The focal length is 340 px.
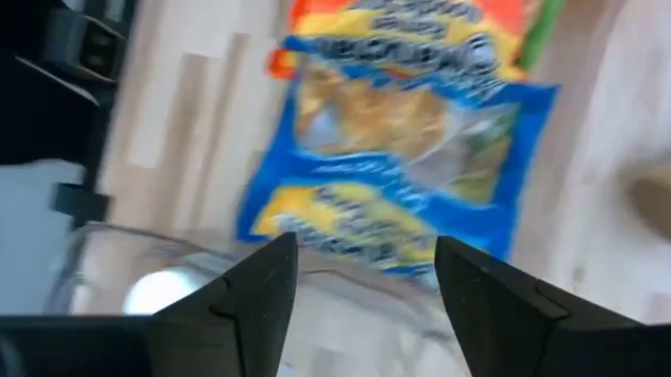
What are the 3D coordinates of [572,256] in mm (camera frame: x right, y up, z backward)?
(184, -53, -264)

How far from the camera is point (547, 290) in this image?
68mm

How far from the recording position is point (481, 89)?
0.150 m

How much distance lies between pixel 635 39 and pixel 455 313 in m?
0.306

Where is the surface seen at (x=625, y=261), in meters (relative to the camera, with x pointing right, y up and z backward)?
(0.221, -0.056, -0.258)

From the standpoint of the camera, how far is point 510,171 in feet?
0.513

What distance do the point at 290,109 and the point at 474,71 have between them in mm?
96

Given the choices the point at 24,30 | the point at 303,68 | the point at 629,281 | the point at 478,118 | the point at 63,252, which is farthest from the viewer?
the point at 63,252

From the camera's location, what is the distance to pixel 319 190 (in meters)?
0.176

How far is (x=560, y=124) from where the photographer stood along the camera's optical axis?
0.270m

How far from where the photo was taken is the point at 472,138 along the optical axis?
0.153 meters

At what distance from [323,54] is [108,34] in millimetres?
236

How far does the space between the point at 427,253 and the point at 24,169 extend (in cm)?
38.9

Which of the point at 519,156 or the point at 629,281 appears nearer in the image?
the point at 519,156

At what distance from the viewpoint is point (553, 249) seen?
26.6 centimetres

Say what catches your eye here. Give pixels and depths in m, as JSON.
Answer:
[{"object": "blue bag", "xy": [399, 136], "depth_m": 0.156}]

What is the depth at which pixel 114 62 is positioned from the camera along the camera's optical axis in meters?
0.309

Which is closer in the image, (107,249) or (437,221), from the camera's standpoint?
(437,221)
